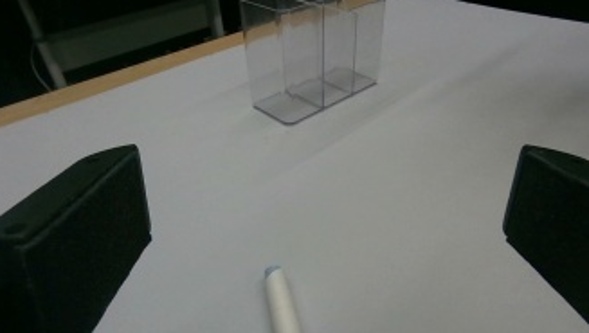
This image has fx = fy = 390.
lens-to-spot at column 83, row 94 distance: 48.4 cm
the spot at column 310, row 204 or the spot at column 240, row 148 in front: The spot at column 310, row 204
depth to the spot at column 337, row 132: 35.0 cm
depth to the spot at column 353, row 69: 38.6 cm
